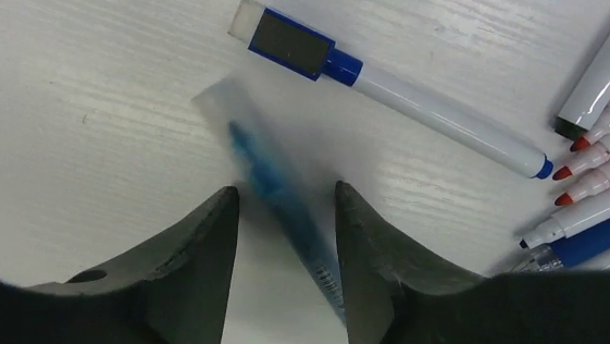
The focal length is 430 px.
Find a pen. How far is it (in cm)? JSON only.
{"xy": [273, 37], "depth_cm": 12.4}
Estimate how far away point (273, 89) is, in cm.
14.0
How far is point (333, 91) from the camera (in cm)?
13.9
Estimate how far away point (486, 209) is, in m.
0.151
